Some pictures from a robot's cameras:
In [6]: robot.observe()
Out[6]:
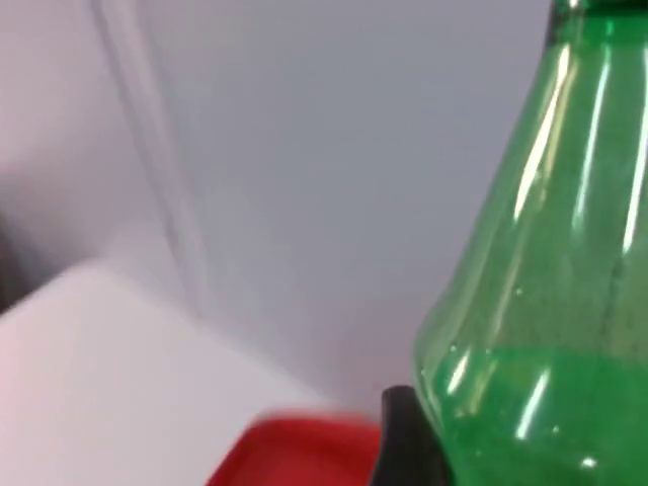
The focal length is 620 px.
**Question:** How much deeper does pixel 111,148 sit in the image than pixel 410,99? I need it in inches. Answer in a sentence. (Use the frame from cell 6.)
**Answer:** The camera's distance to pixel 111,148 is greater than its distance to pixel 410,99 by 10 in.

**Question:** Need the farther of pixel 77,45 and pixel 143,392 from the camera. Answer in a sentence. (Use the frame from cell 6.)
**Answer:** Out of pixel 77,45 and pixel 143,392, the one further from the camera is pixel 143,392.

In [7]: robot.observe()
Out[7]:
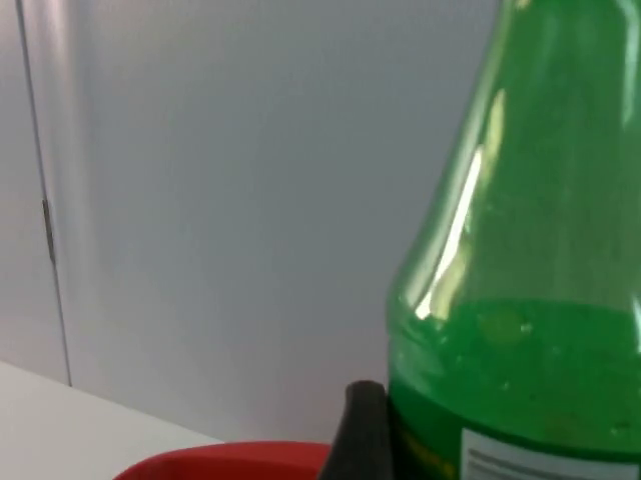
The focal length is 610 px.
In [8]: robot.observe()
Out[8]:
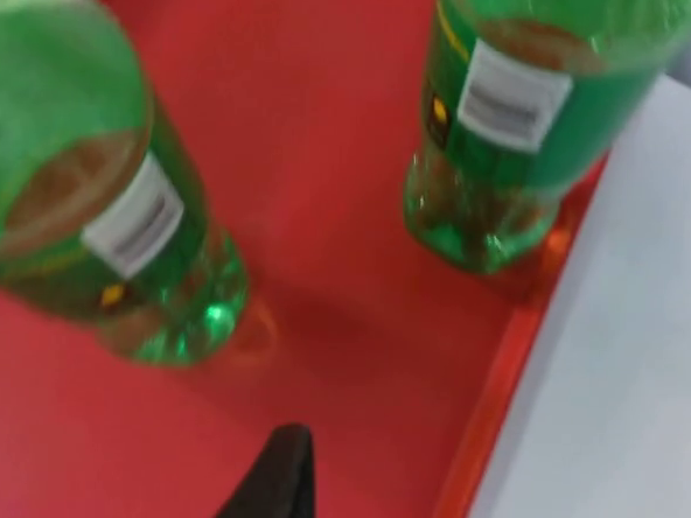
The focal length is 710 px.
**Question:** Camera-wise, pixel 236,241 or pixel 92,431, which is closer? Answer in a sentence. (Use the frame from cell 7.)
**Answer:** When pixel 236,241 and pixel 92,431 are compared by distance to the camera, the closer is pixel 236,241.

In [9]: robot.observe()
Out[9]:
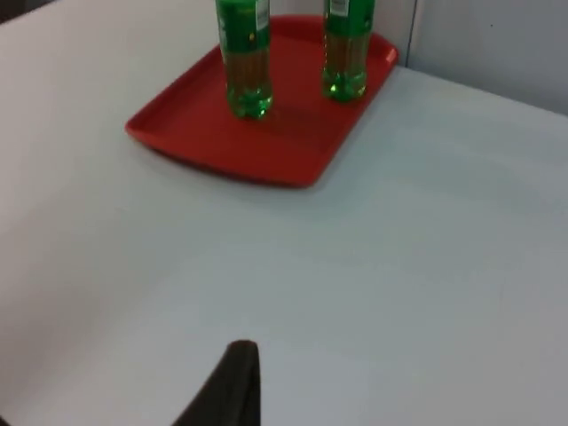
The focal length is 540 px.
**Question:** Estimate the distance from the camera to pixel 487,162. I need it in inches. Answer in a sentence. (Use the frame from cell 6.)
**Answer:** Relative to the camera, pixel 487,162 sits at a depth of 13 in.

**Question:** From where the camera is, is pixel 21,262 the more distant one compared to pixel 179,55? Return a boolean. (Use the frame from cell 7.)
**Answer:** True

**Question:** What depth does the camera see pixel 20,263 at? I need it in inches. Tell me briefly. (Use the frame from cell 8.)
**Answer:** From the lens, pixel 20,263 is about 6 in away.

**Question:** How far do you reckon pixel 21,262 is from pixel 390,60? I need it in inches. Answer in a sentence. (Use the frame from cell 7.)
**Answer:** A straight line from pixel 21,262 to pixel 390,60 would be 12 in long.

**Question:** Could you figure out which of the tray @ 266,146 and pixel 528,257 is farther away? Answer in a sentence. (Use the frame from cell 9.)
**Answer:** Of the tray @ 266,146 and pixel 528,257, the more remote from the camera is the tray @ 266,146.

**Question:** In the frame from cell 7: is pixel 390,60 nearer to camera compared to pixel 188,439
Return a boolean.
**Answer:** True

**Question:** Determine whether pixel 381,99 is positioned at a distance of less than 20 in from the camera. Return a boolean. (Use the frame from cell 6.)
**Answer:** True

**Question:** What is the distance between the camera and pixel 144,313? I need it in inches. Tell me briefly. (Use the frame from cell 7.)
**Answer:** Pixel 144,313 is at a depth of 15 in.

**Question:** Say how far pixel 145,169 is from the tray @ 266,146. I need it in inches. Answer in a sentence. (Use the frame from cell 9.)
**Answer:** The distance of pixel 145,169 from the tray @ 266,146 is about 6 in.

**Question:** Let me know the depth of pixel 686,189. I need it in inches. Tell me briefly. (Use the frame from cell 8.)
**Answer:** The camera sees pixel 686,189 at a depth of 12 in.

